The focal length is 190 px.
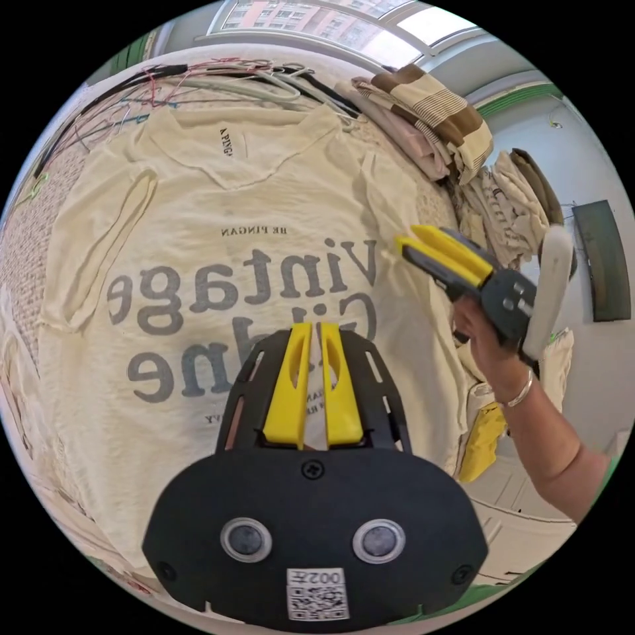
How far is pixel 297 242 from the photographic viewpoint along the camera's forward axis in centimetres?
20.3

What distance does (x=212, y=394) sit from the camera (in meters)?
0.16

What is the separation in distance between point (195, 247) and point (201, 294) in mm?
49

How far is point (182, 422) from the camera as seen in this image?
14.1 centimetres

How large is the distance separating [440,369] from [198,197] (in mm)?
445

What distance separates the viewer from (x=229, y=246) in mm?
169

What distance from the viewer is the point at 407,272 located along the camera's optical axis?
27.5 cm

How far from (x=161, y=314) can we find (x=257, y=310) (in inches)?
3.84

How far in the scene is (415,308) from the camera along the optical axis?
278 mm

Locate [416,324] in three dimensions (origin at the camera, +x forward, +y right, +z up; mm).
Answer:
(276, 153, -1)

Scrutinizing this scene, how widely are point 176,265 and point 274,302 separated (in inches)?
4.25

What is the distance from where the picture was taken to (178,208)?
0.14 metres

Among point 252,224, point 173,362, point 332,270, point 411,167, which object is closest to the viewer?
point 173,362

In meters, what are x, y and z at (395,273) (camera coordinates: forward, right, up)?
(0.266, 0.115, 0.077)

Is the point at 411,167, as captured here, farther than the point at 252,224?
Yes

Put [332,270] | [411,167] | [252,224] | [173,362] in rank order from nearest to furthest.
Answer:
[173,362]
[252,224]
[332,270]
[411,167]

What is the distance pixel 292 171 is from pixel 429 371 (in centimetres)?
37.3

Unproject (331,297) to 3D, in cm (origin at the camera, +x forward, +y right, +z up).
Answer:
(21.7, 1.2, 3.1)

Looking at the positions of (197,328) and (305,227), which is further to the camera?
(305,227)

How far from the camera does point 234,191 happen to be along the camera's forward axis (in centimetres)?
16.7

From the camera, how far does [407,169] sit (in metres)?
0.33

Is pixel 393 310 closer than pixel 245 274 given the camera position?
No

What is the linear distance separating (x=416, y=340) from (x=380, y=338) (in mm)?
79
